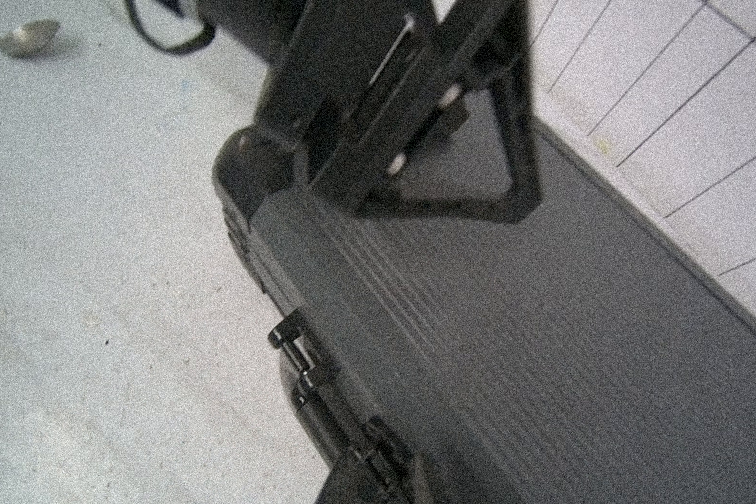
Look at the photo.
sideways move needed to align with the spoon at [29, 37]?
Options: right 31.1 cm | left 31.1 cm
left 31.1 cm

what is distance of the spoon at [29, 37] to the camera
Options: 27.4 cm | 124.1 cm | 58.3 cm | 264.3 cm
27.4 cm

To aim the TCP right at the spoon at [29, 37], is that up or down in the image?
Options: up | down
up

